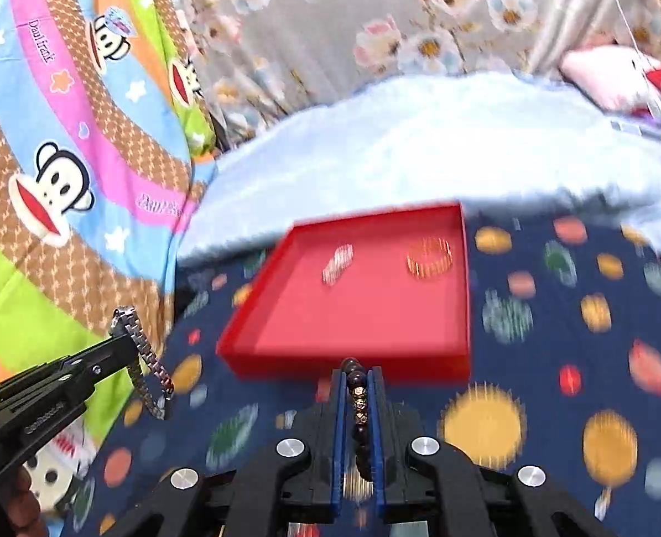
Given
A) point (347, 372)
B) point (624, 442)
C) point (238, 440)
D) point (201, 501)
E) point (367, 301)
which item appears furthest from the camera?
point (367, 301)

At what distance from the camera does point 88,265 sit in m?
0.505

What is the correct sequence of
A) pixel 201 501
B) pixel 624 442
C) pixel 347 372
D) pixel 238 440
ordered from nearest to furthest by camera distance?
pixel 201 501, pixel 347 372, pixel 624 442, pixel 238 440

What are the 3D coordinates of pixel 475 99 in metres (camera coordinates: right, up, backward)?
(0.412, 0.505, -0.854)

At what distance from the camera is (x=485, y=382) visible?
0.254 m

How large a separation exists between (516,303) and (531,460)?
0.167m

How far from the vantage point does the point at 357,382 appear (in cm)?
12.2

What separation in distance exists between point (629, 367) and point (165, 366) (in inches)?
20.93

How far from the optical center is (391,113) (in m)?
0.925

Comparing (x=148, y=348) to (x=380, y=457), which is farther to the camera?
(x=148, y=348)

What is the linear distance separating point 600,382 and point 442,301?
0.184 meters

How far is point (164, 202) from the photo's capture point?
697 millimetres

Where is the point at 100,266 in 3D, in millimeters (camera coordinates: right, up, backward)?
(-423, 12, -527)

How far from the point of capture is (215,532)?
59mm

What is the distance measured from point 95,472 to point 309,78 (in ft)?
4.082

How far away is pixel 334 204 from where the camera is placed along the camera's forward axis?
53.5 cm

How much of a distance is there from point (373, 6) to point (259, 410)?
1.153 m

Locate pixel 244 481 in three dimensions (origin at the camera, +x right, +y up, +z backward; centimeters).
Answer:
(-2.0, -4.6, -6.3)

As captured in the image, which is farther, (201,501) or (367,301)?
(367,301)

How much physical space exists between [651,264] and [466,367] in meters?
0.293

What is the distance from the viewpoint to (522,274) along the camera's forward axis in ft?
1.109

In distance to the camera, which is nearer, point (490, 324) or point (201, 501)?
point (201, 501)

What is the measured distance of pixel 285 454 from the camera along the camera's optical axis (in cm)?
7.3
